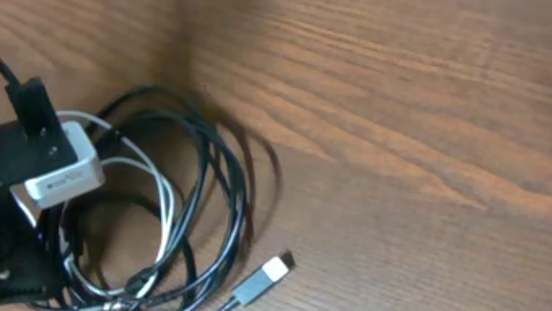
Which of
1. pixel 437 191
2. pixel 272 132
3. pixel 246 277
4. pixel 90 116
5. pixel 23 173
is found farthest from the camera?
pixel 90 116

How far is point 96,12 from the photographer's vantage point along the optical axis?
1.585 ft

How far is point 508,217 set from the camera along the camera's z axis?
305 mm

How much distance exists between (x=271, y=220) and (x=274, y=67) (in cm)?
11.5

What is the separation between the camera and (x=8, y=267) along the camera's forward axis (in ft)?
1.066

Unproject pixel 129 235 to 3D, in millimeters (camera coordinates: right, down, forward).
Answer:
(-108, 60, 406)

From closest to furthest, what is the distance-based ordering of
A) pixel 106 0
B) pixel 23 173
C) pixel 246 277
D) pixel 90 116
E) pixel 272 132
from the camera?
pixel 23 173 < pixel 246 277 < pixel 272 132 < pixel 90 116 < pixel 106 0

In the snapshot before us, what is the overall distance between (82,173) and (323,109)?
161 millimetres

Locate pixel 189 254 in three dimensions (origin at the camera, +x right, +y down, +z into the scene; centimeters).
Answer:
(-5.9, 7.0, 37.9)

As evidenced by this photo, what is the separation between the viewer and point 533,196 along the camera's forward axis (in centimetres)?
30.3

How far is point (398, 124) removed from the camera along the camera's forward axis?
348 millimetres

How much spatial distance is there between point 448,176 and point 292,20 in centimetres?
16.9

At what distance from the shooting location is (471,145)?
12.83 inches

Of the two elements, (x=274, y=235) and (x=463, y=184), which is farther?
(x=274, y=235)

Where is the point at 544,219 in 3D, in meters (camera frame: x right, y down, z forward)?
(0.160, 0.038, 0.297)

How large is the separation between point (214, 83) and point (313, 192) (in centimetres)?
12.2

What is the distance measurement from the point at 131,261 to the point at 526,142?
0.944 feet

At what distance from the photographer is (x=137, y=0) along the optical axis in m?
0.469

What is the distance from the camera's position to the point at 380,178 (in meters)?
0.343

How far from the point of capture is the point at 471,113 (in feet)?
1.088

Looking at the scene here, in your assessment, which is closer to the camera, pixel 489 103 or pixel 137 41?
pixel 489 103

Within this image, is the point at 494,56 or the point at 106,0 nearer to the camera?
the point at 494,56

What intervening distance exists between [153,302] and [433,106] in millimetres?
232
